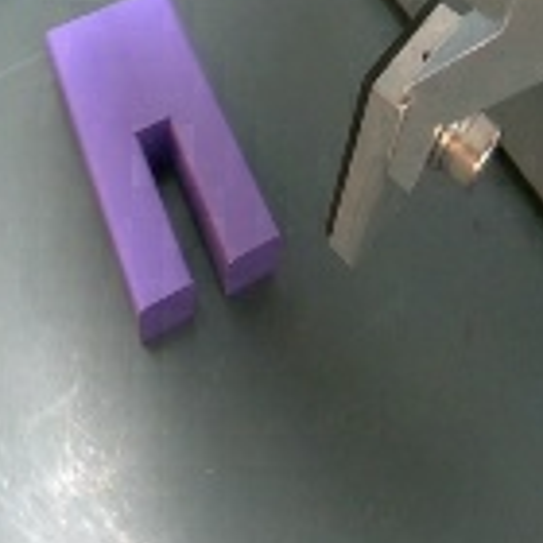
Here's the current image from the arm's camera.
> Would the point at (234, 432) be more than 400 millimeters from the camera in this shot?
nope
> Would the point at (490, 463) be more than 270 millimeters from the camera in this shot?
nope
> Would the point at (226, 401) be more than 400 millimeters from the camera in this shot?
nope
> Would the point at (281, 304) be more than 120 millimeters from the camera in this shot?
yep
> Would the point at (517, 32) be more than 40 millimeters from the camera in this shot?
yep
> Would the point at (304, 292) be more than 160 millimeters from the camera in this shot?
yep
